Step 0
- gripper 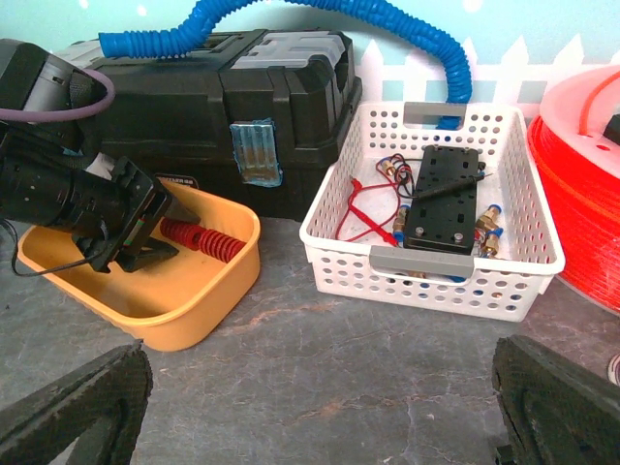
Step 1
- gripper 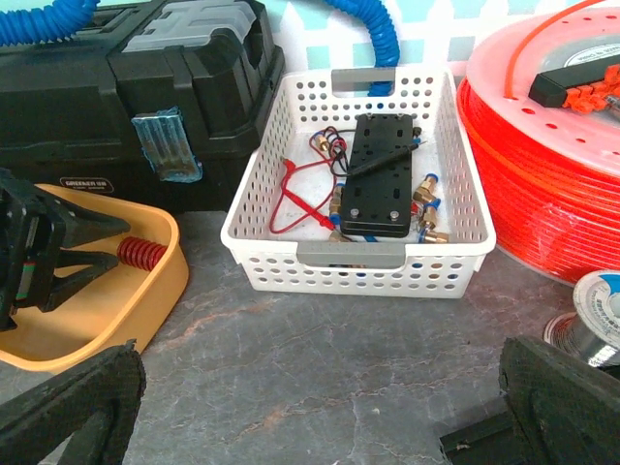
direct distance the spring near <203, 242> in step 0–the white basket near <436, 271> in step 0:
24.7 cm.
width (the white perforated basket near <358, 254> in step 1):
20.1 cm.
